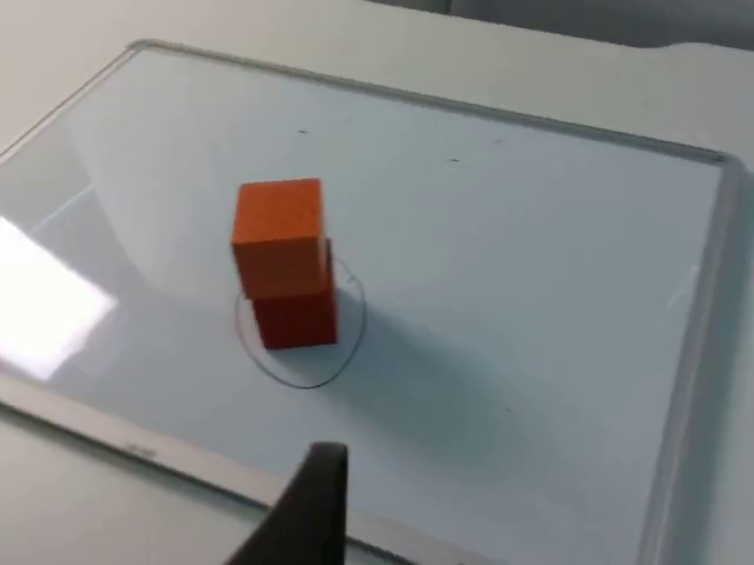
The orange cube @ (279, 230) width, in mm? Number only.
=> 50
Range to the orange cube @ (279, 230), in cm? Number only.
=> 39.8
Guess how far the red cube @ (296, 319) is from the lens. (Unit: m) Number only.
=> 0.447
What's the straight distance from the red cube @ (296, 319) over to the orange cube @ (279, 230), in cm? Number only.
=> 7.1
